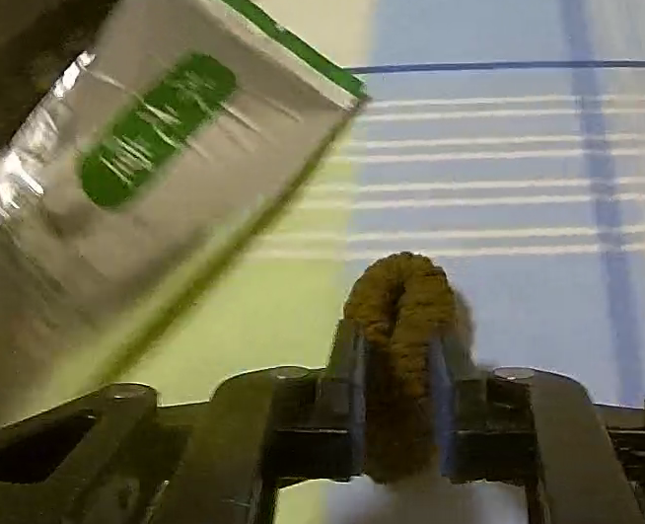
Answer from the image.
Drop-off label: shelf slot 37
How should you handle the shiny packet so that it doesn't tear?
Grip it gently, without pulling or twisting.
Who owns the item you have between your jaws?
I can't tell who owns it from this photo.
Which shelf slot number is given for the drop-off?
Slot 37
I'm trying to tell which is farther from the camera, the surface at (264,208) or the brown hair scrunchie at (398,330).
The surface at (264,208)
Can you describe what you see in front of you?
My gripper is holding a soft, brown, ribbed loop of material between its two dark jaws. To the upper left is a shiny silvery packet with a green label and a green edge. Both are over a surface patterned in blue and yellow-green with white stripes.
